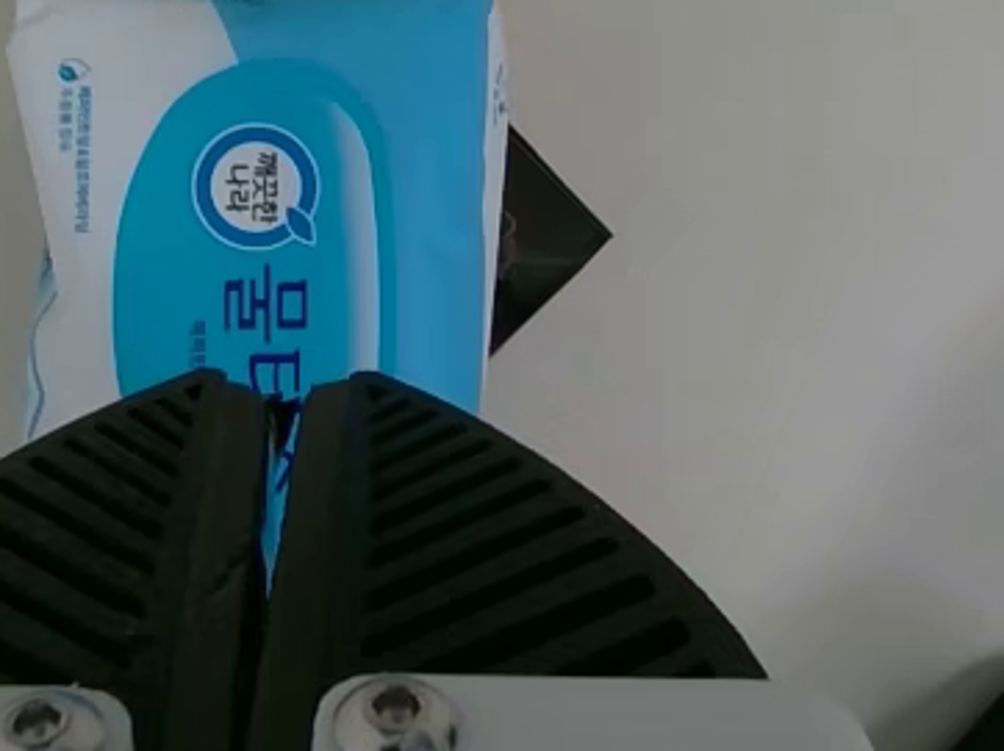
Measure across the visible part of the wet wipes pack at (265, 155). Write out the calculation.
True span ~ 7.5 cm
Opposite edges: (34, 168), (502, 143)
Span in pixels = sqrt((502 - 34)**2 + (168 - 143)**2) = 469 px
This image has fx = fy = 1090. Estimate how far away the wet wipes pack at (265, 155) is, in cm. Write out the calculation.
Distance from the camera = focal length * true span / span in pixels = 1090 * 7.5 / 469 = 17.4 cm
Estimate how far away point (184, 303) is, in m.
0.17
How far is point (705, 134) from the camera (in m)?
0.23
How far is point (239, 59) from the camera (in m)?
0.17
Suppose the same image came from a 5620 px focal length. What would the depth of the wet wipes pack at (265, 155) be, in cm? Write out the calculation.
Distance from the camera = focal length * true span / span in pixels = 5620 * 7.5 / 469 = 89.9 cm
